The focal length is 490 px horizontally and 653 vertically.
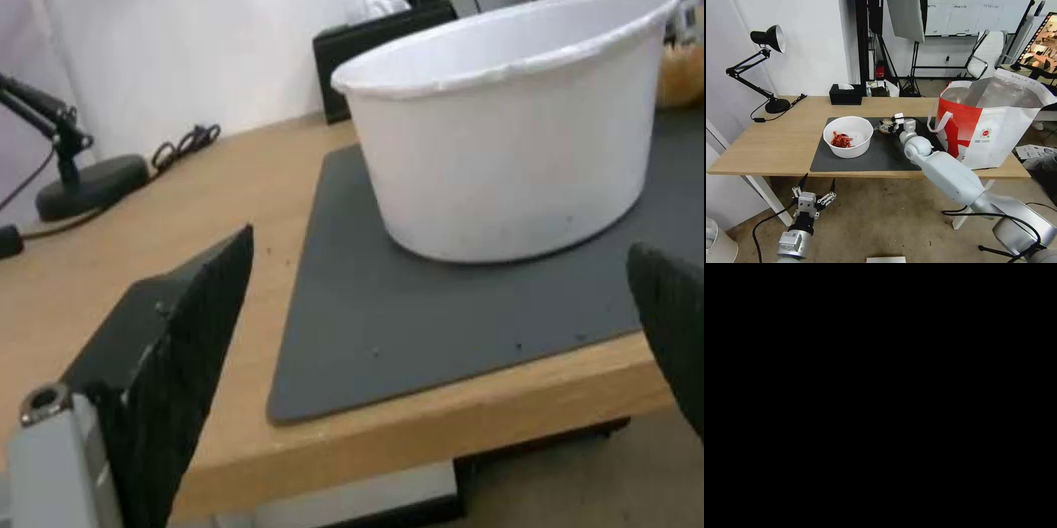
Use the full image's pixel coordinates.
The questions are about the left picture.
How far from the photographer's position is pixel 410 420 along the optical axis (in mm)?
230

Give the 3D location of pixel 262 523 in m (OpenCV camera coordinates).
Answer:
(-0.211, 0.463, 1.188)

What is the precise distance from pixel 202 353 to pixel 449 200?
0.659 feet

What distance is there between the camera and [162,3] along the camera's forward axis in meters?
0.819

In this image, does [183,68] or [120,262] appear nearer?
[120,262]

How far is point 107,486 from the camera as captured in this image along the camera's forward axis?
0.253 ft

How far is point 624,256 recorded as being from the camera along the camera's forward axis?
10.27 inches

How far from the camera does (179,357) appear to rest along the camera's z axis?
96 millimetres

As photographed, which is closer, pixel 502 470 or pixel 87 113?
pixel 87 113

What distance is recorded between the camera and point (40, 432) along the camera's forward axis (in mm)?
73

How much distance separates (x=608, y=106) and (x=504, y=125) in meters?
0.059

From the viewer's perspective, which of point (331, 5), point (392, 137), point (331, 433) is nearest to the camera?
point (331, 433)

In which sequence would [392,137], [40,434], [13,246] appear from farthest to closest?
[13,246] > [392,137] > [40,434]

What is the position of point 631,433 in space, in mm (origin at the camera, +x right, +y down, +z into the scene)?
(729, 332, 1204)

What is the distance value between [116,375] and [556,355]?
19.7 centimetres

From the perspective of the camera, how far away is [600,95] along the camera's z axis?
24.4cm

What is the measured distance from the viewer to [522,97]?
0.788ft

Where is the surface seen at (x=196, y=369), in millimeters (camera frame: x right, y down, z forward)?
(-31, 16, 103)

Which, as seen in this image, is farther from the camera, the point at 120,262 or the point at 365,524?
the point at 365,524

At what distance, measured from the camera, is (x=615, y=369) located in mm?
211

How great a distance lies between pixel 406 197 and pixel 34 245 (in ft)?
1.689

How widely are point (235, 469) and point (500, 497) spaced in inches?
42.96

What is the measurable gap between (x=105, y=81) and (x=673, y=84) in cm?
84.6
